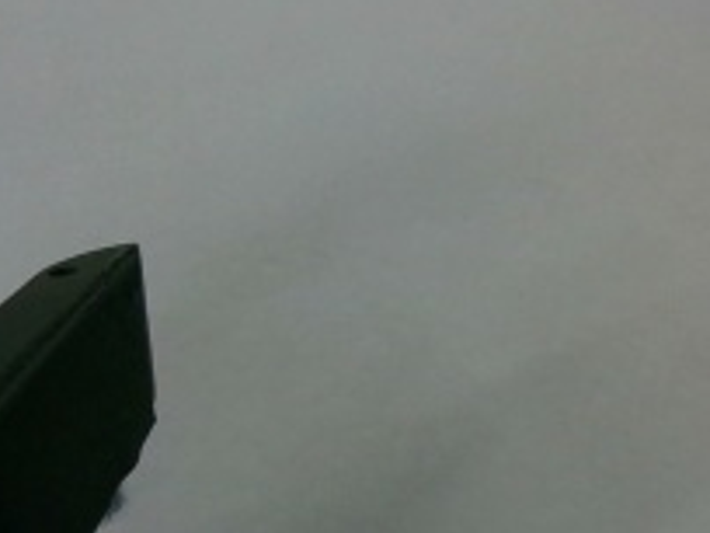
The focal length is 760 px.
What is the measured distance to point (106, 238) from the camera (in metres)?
0.18

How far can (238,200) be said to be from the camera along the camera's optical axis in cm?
18.7

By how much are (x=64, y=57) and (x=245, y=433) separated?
126mm

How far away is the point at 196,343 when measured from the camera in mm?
168

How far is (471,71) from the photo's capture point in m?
0.20

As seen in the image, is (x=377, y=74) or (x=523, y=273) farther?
(x=377, y=74)

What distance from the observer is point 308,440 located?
155mm

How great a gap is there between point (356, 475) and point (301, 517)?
1.3cm

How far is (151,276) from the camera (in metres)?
0.18

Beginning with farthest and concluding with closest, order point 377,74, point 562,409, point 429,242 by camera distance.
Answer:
point 377,74
point 429,242
point 562,409

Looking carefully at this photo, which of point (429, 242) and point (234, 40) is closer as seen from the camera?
point (429, 242)

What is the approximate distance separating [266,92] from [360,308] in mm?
71

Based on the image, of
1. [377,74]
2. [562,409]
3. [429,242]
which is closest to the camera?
[562,409]

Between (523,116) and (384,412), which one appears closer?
(384,412)

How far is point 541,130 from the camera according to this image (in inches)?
7.59

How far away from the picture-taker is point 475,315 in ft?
0.55

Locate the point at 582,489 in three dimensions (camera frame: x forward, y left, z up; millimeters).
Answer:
(147, -45, -43)

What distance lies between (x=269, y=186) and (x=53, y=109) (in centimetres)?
6.6

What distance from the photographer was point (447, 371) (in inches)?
6.35

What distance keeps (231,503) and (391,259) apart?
63 mm

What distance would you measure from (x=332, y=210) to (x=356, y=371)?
0.138 feet

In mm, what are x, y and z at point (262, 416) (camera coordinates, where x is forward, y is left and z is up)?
(159, 19, -31)

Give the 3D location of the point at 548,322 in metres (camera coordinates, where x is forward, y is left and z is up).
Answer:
(0.165, -0.043, -0.012)
